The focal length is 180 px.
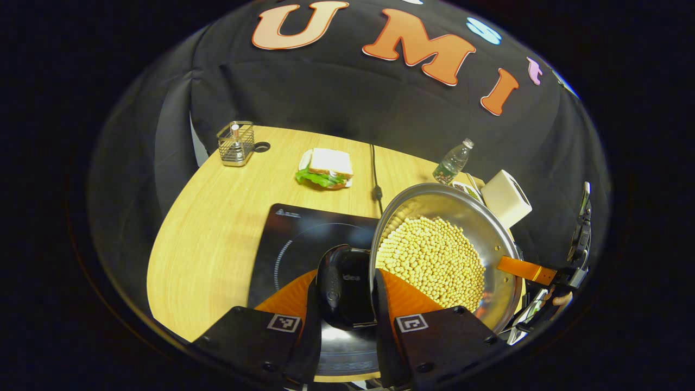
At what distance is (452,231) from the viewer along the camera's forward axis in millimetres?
231

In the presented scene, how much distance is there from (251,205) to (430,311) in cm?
24.8

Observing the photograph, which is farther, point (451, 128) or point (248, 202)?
point (451, 128)

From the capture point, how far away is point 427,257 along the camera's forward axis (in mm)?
190

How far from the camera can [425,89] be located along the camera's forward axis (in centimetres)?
38.2

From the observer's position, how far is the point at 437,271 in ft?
0.614

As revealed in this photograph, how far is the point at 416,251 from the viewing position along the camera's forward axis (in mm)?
189

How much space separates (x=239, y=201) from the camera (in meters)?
0.218

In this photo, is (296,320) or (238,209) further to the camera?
(238,209)

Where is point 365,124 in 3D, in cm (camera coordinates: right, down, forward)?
(5.0, -27.2, 50.9)

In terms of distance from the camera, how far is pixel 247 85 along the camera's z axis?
0.375 meters

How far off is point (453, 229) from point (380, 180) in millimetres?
176

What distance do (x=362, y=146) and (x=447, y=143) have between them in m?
0.353

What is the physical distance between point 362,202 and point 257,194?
168mm

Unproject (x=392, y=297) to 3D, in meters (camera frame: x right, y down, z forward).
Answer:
(0.027, 0.072, 0.092)

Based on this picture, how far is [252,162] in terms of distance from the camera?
278 mm

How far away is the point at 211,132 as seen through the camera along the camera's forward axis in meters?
0.487

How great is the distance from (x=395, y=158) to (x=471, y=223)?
0.265m

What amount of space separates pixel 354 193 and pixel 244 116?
533 mm

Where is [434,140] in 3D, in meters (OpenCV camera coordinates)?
(0.297, -0.232, 0.532)

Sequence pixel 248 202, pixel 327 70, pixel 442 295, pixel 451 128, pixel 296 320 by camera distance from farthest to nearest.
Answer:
1. pixel 451 128
2. pixel 327 70
3. pixel 248 202
4. pixel 442 295
5. pixel 296 320

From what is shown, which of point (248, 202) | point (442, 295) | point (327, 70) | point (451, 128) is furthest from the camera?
point (451, 128)
